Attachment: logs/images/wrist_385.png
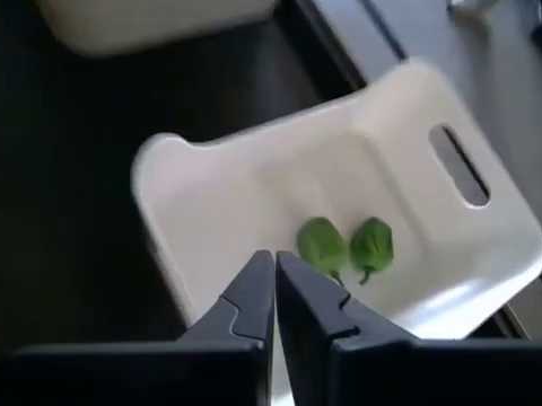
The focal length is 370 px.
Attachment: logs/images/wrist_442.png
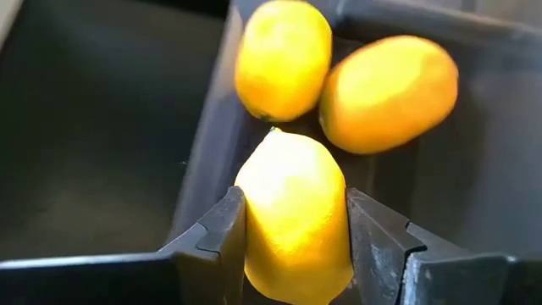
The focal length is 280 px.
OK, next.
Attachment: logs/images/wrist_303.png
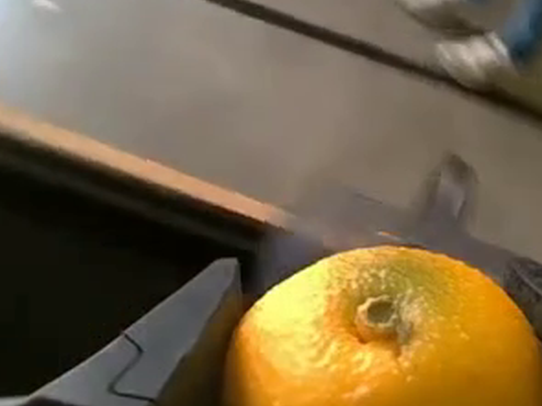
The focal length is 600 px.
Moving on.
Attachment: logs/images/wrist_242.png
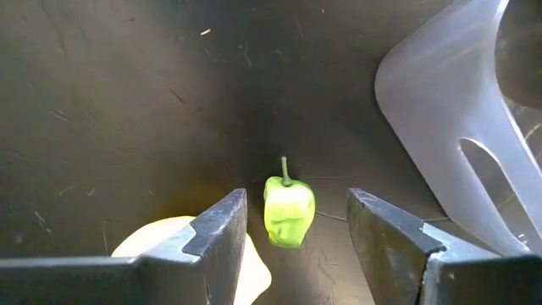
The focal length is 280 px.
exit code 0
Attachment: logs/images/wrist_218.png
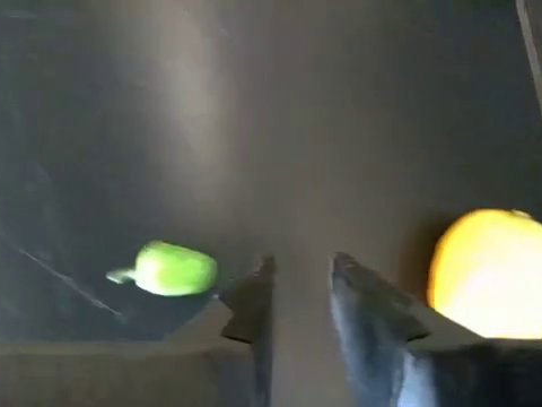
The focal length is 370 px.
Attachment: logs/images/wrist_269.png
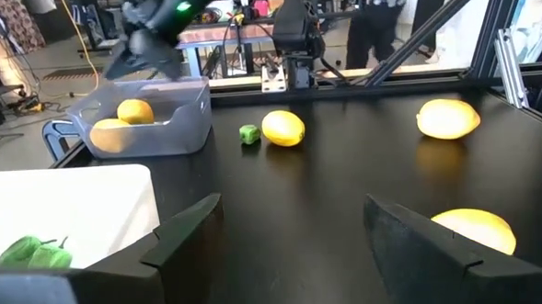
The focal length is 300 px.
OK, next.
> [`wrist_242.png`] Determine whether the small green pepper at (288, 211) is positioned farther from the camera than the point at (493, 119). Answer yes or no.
yes
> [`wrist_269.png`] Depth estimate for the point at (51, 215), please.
approximately 12.0 in
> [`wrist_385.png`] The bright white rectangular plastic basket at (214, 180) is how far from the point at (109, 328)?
approximately 4.1 in
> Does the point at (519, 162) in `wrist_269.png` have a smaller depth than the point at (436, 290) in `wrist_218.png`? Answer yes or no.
no
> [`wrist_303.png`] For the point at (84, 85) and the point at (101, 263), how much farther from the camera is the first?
approximately 48.1 in
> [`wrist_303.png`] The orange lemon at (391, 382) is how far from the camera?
approximately 2.7 in
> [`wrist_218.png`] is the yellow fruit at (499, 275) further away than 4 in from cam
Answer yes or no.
yes
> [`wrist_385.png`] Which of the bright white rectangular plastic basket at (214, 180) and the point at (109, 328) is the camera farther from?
the bright white rectangular plastic basket at (214, 180)
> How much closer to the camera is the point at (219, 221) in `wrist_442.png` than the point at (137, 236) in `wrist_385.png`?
5.2 in
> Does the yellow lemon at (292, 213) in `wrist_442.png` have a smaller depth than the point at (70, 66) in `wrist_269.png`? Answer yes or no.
yes
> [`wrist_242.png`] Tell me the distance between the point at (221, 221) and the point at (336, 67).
approximately 4.4 in
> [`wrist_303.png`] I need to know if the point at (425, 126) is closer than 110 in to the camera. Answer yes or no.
yes
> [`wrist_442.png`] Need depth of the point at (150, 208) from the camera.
approximately 6.7 in
